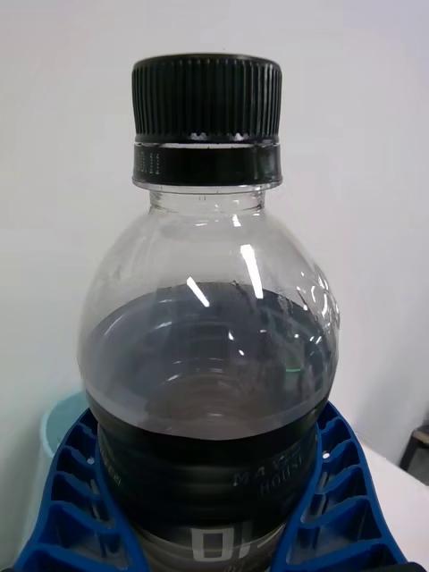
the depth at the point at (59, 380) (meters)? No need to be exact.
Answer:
Somewhere near 0.34 meters.
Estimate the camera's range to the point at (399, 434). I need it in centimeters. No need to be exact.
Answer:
127 centimeters, roughly.
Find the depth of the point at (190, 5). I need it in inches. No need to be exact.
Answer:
Around 12 inches.
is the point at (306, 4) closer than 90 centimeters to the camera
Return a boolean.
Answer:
True
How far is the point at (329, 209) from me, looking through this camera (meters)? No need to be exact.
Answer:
0.54 meters, roughly.
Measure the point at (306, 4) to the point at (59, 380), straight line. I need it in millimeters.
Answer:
Approximately 474 millimeters.
